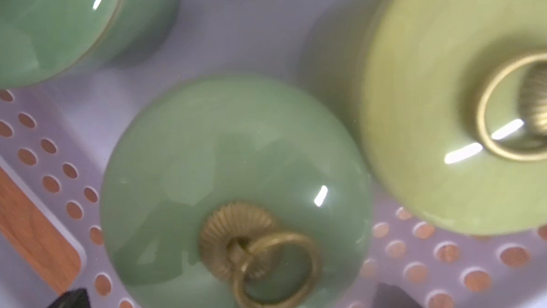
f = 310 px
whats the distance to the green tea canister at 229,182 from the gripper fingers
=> Around 37 mm
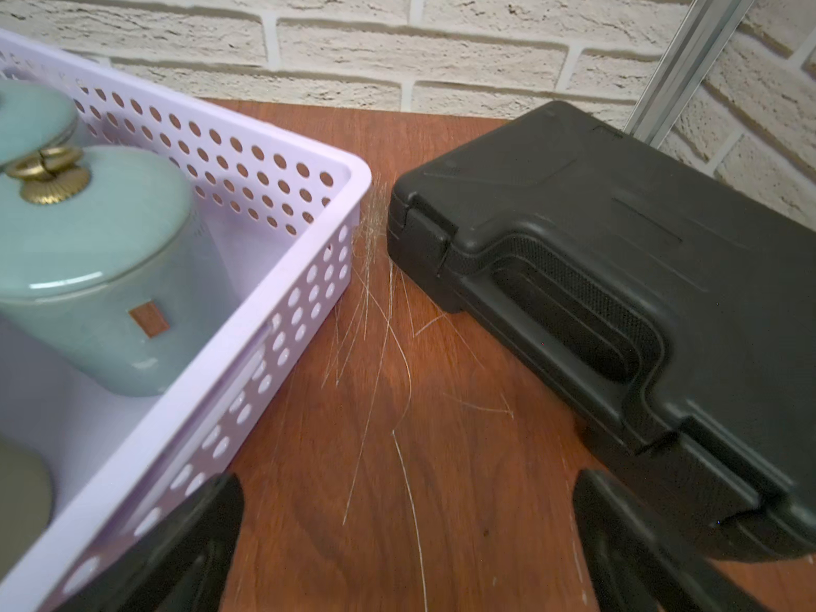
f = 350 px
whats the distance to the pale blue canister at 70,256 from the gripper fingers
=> Around 135 mm
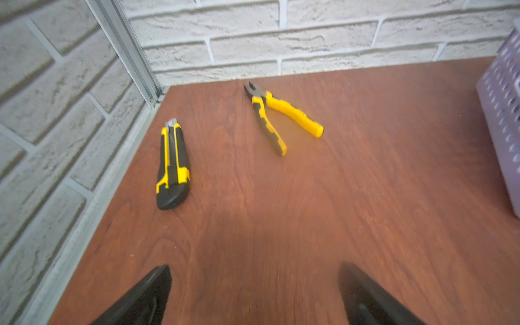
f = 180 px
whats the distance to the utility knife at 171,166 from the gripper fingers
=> Around 186 mm
